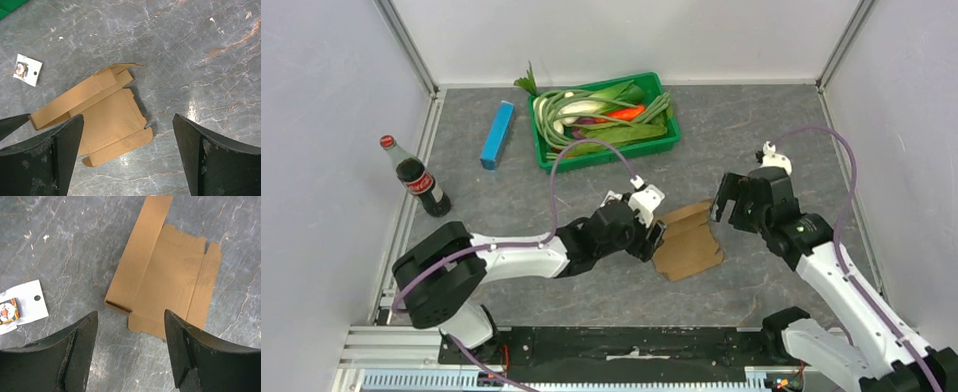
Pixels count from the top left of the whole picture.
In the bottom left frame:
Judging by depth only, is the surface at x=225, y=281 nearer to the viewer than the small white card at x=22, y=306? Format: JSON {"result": false}
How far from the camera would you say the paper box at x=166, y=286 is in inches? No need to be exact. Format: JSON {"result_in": 9}
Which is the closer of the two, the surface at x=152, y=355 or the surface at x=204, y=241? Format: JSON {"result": "surface at x=152, y=355"}
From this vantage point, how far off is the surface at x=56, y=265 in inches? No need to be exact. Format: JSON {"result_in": 9}
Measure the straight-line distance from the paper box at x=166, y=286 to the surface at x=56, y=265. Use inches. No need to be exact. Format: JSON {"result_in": 6}
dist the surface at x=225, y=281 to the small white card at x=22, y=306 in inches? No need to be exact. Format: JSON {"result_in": 11}
